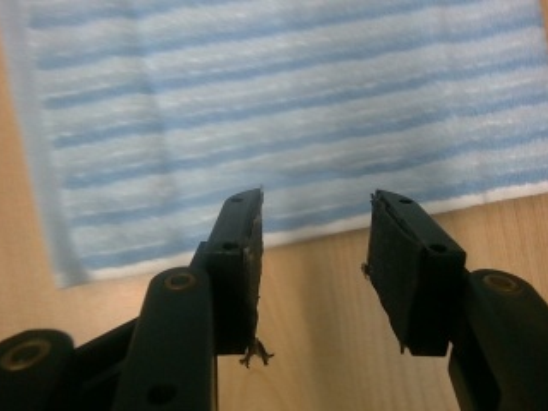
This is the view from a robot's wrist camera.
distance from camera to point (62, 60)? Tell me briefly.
Along the camera's viewing axis, point (62, 60) is 6.9 inches out.

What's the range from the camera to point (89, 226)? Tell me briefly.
Point (89, 226) lies at roughly 6.9 inches from the camera.

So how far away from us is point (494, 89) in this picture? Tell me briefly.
From the lens, point (494, 89) is about 7.6 inches away.

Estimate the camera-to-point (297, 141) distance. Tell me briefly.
Relative to the camera, point (297, 141) sits at a depth of 7.3 inches.

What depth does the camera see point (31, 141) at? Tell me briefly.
The camera sees point (31, 141) at a depth of 6.8 inches.

